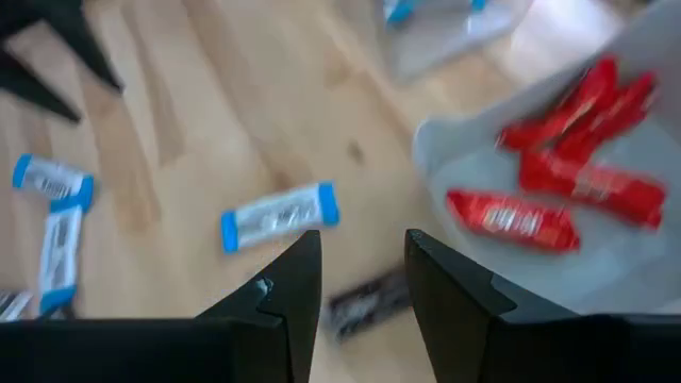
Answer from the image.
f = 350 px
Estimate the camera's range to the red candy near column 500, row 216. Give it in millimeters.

233mm

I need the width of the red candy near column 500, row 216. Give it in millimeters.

31mm

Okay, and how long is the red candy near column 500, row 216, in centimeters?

8.4cm

